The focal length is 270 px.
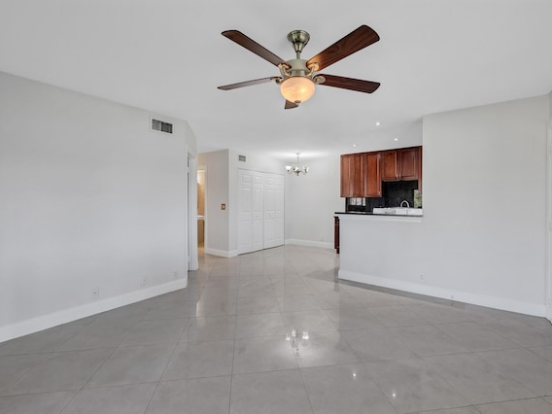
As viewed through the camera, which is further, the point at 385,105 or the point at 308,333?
the point at 385,105

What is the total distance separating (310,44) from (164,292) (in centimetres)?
370

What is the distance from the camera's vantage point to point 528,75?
256cm

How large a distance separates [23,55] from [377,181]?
235 inches

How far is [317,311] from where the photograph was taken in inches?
130

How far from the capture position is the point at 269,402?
5.98 feet

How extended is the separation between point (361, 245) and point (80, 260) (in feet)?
12.8

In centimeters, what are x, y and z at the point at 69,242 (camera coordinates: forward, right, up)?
(315, -232, -40)

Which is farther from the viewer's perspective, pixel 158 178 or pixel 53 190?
pixel 158 178

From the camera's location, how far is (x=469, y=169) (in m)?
3.45

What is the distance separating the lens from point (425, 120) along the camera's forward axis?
3.76 metres

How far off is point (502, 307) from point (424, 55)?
3.12 meters

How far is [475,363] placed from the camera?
86.4 inches

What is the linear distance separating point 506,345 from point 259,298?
272 centimetres

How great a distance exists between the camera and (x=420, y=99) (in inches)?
125

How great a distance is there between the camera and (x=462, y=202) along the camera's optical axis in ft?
11.5

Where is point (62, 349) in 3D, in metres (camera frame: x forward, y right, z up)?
(2.56, -1.95, -1.31)

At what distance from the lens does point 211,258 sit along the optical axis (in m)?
6.40

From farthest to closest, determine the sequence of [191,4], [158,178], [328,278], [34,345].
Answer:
[328,278] → [158,178] → [34,345] → [191,4]

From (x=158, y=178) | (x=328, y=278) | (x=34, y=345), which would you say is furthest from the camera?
(x=328, y=278)

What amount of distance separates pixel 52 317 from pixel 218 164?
169 inches

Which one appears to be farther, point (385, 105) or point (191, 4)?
point (385, 105)

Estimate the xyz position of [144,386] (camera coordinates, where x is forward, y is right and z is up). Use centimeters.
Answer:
(203, -96, -131)
